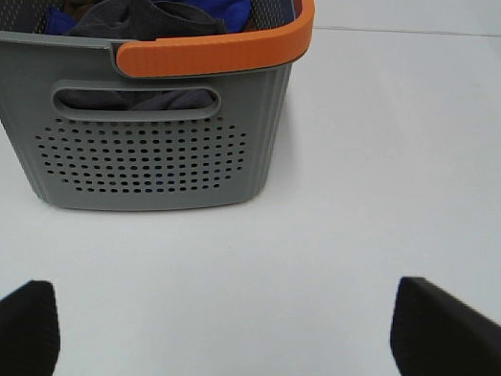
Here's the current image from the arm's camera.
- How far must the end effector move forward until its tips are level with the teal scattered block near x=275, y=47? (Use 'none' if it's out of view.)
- none
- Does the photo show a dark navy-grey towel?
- yes
